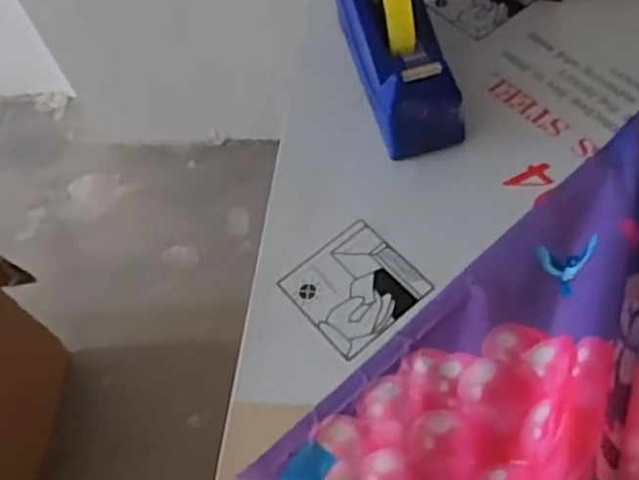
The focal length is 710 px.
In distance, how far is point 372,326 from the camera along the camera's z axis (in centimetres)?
56.0

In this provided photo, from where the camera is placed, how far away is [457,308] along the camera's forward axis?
0.551 metres

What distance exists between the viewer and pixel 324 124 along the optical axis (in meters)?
0.671

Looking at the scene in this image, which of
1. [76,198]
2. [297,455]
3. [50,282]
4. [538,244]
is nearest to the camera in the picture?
[297,455]

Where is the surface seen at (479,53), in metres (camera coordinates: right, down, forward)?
(0.161, -0.188, 0.691)

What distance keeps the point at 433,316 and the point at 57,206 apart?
0.903 meters

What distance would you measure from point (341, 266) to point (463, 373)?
0.136m

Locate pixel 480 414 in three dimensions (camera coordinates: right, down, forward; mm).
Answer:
(116, 125, 508)

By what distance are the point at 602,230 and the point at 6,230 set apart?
1006 mm

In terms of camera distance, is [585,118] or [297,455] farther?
[585,118]

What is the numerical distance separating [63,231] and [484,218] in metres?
0.849

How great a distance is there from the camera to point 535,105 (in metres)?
0.650

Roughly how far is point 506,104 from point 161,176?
76.3 cm

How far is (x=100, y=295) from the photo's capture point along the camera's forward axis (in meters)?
1.149

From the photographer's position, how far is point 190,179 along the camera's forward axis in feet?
4.155

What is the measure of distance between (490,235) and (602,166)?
122 mm

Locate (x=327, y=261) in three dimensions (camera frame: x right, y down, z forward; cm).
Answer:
(0.8, 1.8, 60.0)

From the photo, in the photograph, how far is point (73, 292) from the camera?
114.9cm

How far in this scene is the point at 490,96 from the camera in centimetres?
66.3

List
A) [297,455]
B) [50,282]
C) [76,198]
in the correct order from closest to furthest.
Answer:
[297,455], [50,282], [76,198]

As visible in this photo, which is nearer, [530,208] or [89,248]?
[530,208]

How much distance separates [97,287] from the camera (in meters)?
1.157

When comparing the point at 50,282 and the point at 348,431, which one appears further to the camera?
the point at 50,282
